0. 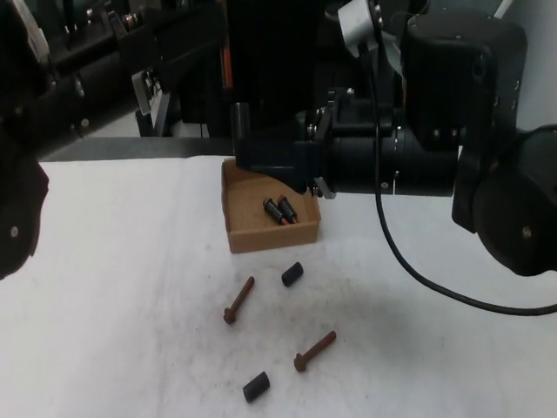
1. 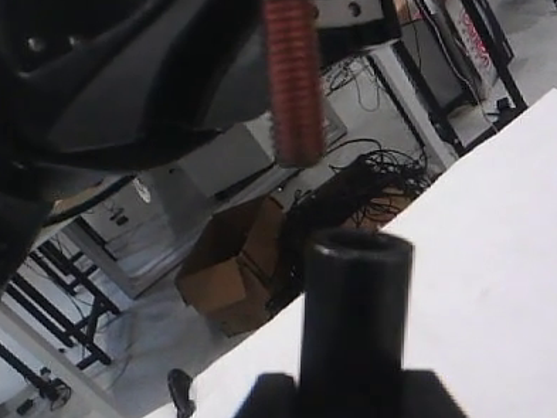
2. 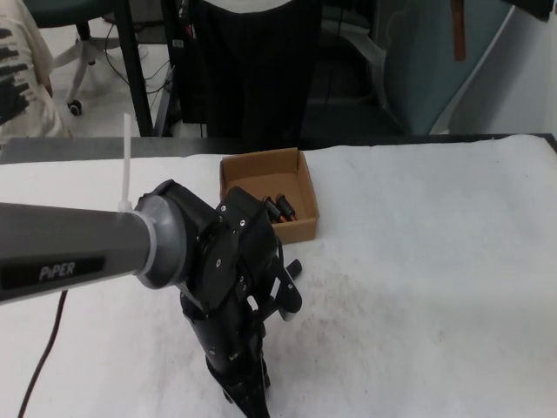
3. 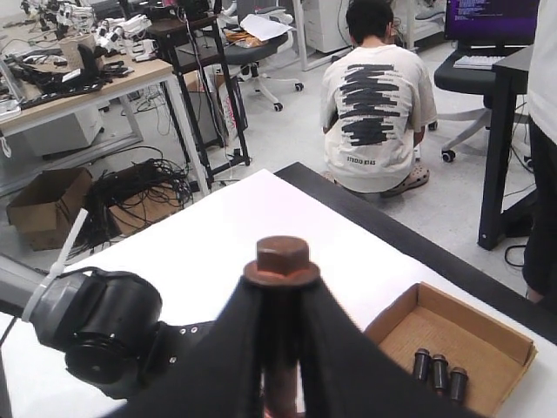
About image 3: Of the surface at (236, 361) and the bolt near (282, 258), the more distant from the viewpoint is the bolt near (282, 258).
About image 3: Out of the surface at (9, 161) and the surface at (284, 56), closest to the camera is the surface at (9, 161).
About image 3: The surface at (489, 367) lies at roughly 0.52 metres from the camera.
